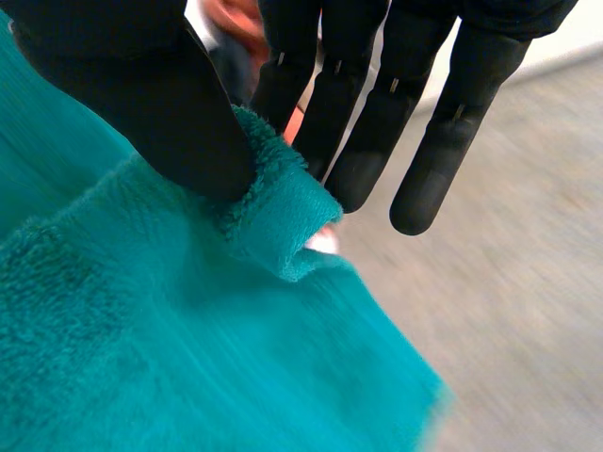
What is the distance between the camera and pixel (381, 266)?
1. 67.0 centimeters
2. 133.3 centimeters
1
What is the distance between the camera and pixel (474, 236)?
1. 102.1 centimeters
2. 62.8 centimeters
2
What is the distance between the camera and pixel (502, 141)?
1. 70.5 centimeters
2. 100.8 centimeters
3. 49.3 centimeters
1
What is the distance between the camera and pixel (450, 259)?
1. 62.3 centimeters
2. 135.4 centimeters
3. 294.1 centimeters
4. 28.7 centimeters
1
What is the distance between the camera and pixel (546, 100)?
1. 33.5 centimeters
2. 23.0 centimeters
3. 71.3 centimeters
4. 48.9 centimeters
3
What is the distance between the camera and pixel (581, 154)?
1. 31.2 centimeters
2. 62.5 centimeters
2
